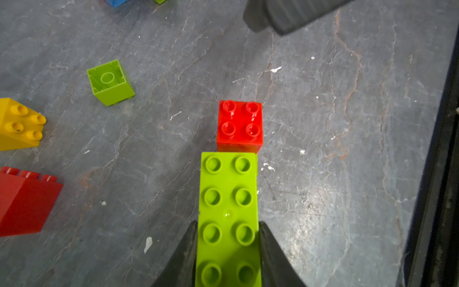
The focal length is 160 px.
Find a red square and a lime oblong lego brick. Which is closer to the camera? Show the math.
Red square: pixel (239, 133), depth ≈ 11.0 cm
Lime oblong lego brick: pixel (228, 265), depth ≈ 7.6 cm
Comparison: 7.6 < 11.0
Closer to the camera: lime oblong lego brick
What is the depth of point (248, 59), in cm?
20.7
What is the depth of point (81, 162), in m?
0.156
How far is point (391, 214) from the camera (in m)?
0.152
